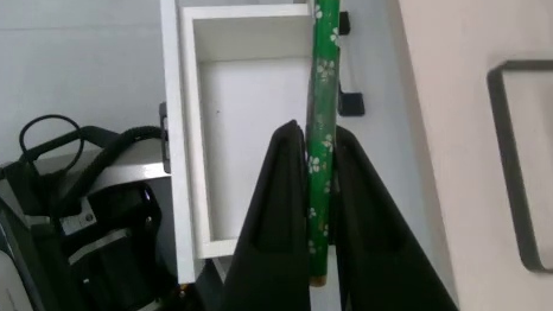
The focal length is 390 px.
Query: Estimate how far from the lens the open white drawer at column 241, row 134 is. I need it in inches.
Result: ~24.3 inches.
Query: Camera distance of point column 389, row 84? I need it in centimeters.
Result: ~28.2 centimeters.
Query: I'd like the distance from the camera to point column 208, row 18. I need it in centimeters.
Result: ~50.5 centimeters.
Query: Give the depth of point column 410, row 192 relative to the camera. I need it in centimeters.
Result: ~26.9 centimeters.
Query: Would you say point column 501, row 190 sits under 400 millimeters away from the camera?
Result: Yes.
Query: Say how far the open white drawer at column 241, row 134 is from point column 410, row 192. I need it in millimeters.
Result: ~384 millimeters.
